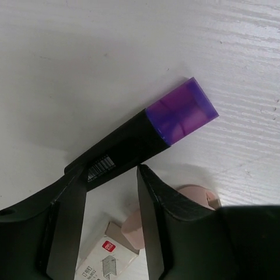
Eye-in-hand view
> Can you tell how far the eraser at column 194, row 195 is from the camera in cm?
14.5
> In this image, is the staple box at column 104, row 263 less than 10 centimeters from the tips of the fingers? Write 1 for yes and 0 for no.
1
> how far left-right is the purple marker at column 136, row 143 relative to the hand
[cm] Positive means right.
1.5
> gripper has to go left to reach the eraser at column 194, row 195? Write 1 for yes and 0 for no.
0
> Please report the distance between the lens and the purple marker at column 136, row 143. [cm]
13.6
